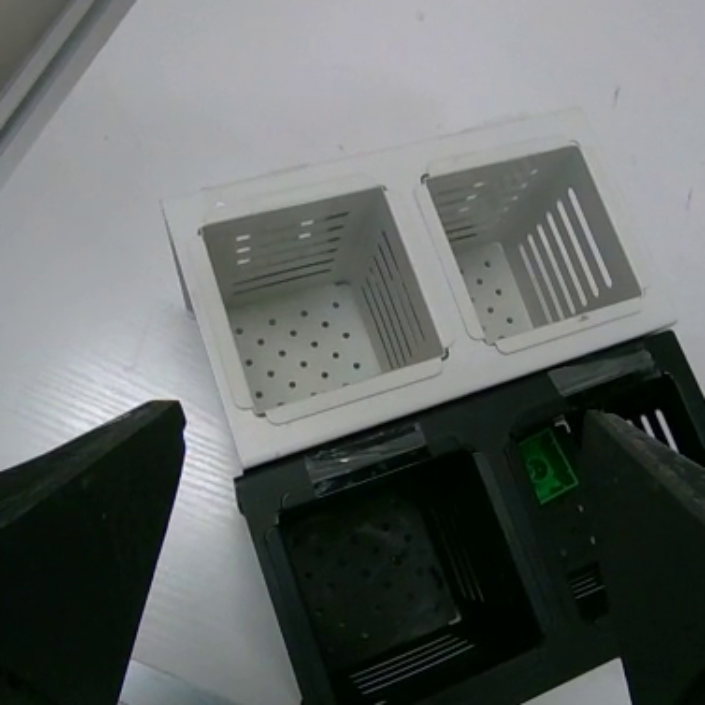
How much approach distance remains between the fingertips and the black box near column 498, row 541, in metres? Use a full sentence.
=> Measured along the approach axis, the fingertips are short of the black box near column 498, row 541 by 0.035 metres.
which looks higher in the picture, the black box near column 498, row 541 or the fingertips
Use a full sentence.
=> The fingertips are higher in the picture.
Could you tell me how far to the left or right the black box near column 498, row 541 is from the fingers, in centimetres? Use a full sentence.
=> The TCP must translate sideways to align with the black box near column 498, row 541, by 4.0 centimetres right.
